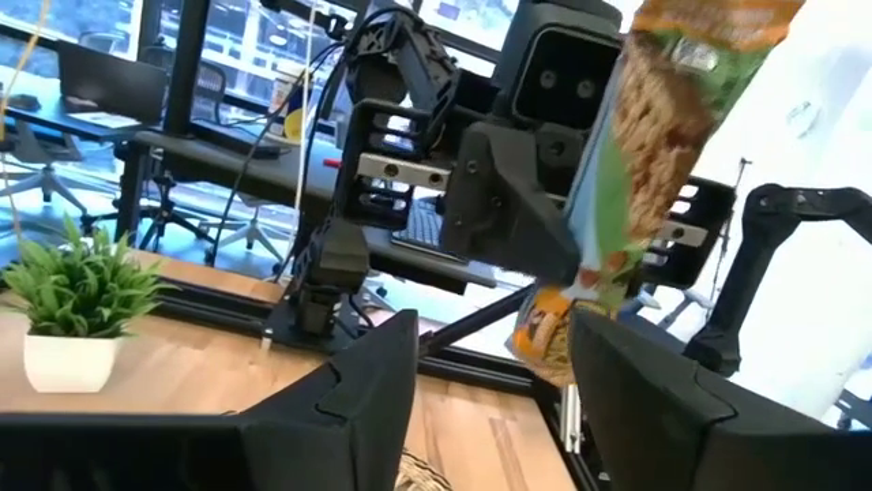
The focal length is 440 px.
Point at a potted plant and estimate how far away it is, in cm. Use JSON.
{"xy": [86, 288], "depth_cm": 39.5}
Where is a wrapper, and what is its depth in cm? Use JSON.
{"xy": [701, 42], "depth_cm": 11.8}
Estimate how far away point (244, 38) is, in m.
2.881
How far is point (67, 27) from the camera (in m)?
2.800
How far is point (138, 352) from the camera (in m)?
0.512
